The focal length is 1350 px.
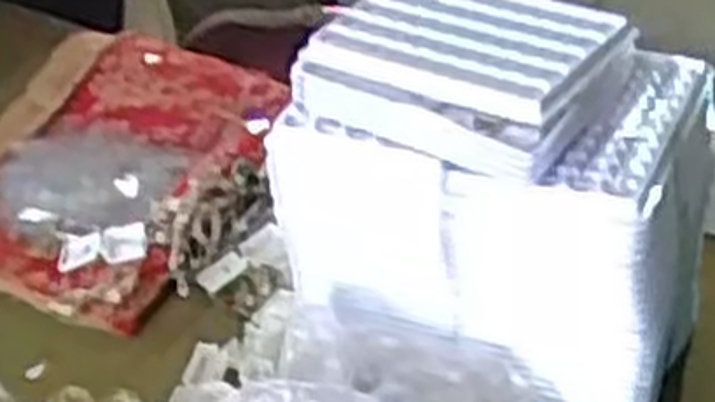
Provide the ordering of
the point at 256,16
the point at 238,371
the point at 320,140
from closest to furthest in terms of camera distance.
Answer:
the point at 320,140, the point at 238,371, the point at 256,16

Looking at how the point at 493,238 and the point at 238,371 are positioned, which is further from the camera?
the point at 238,371

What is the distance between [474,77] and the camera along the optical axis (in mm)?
587

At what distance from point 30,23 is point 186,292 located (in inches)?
14.81

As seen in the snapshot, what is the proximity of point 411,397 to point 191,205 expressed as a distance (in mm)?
221

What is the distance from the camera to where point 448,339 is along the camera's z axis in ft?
2.151

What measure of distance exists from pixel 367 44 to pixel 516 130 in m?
0.090

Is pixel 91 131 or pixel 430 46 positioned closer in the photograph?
pixel 430 46

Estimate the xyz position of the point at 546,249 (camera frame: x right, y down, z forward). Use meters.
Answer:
(0.085, 0.022, 0.605)

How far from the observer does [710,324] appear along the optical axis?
0.786 metres

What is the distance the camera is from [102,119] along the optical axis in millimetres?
924

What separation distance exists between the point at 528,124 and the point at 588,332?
115mm

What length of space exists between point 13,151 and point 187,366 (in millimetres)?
248

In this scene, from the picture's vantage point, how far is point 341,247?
0.662m

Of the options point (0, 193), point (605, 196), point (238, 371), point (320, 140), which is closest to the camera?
point (605, 196)

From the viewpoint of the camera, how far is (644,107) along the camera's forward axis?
625 mm

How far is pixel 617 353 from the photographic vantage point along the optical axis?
62.2 cm

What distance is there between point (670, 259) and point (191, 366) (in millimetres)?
265

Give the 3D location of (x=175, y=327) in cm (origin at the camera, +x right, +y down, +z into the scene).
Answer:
(-10.3, 7.2, 75.7)

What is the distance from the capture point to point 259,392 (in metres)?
0.609

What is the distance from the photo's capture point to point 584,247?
595mm

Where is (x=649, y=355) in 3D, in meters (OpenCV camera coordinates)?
(0.133, 0.071, 0.615)
